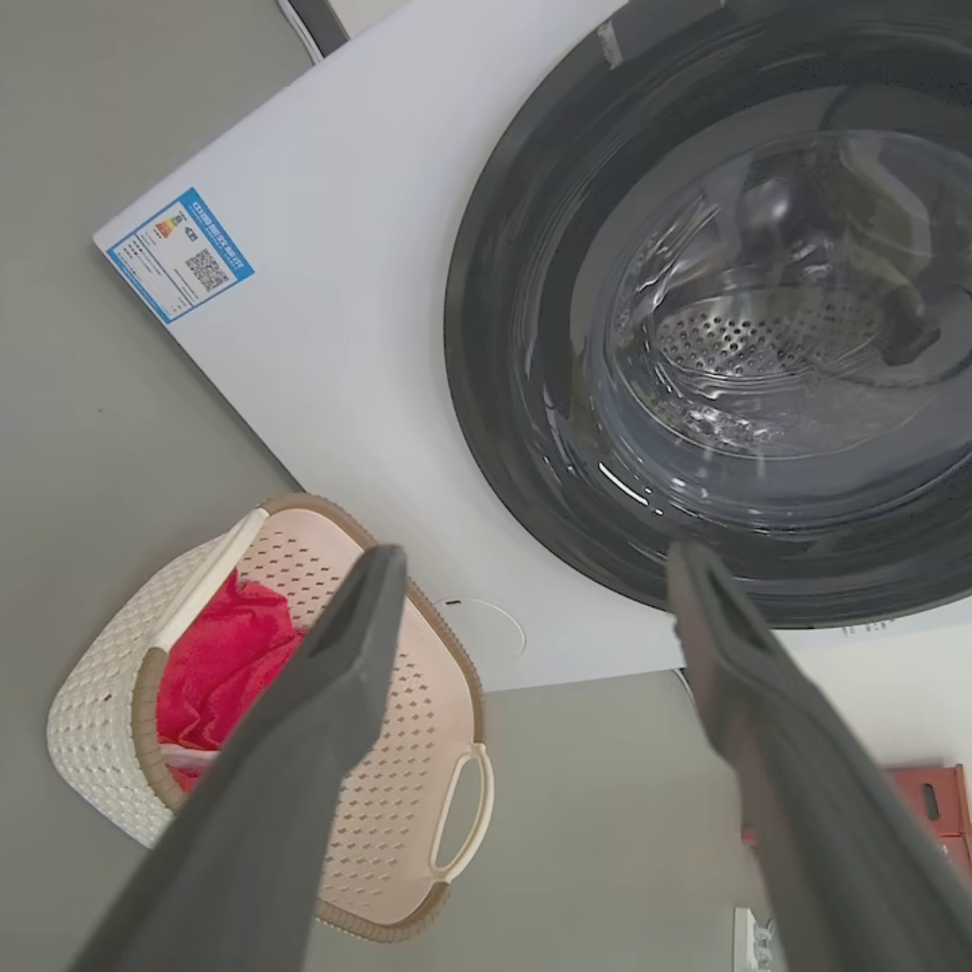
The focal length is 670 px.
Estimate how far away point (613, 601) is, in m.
0.678
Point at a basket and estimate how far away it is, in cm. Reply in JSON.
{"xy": [294, 544], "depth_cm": 53.9}
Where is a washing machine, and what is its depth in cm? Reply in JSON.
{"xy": [888, 292], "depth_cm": 47.6}
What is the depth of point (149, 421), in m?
0.579
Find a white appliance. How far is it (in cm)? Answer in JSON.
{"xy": [307, 218], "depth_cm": 49.2}
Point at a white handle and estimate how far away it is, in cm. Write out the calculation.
Position in the image: (438, 875)
Edge pixels: (447, 880), (484, 746)
Size in pixels = sqrt((484 - 447)^2 + (880 - 746)^2) = 139 px
Real size: about 11.2 cm
Distance from the camera = focal length * real size / size in pixels = 670 * 11.2 / 139 = 54.0 cm
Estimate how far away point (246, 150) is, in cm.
47.1
